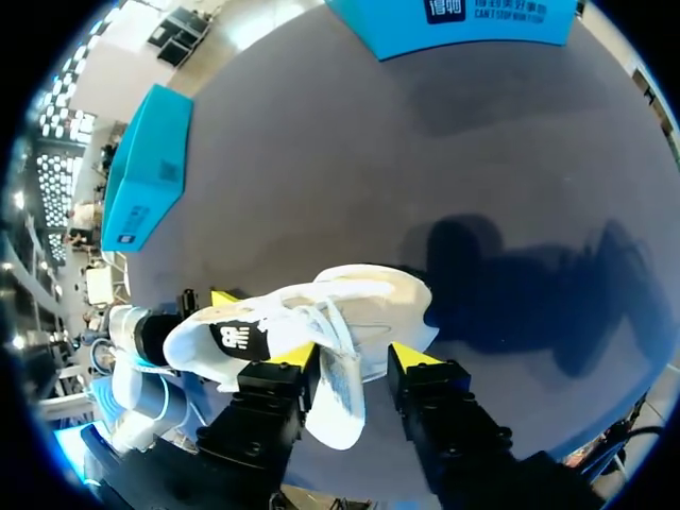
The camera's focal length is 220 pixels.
**Question:** From the camera's viewpoint, is point (x=510, y=407) closer in than the white tongue at pixel (x=340, y=394)?
**Answer:** No.

**Question:** Determine whether point (x=356, y=85) is positioned farther from the camera than point (x=239, y=273).
**Answer:** No.

**Question:** What depth would a depth sensor at the camera report for point (x=305, y=151) (centimeters)? Just the number.
**Answer:** 23.7

